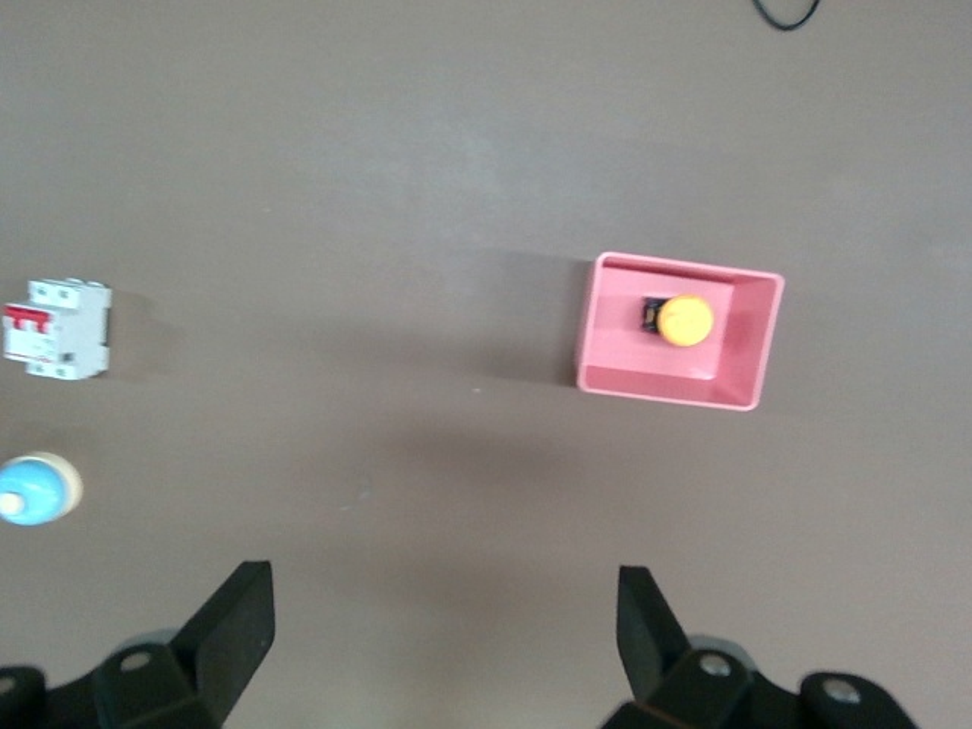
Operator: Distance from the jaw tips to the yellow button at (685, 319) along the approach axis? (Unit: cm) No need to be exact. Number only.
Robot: 29
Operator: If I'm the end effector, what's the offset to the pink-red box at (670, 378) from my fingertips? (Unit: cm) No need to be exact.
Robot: 17 right, 1 up, 36 forward
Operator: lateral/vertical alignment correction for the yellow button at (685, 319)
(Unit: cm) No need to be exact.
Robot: 16 right, 6 up
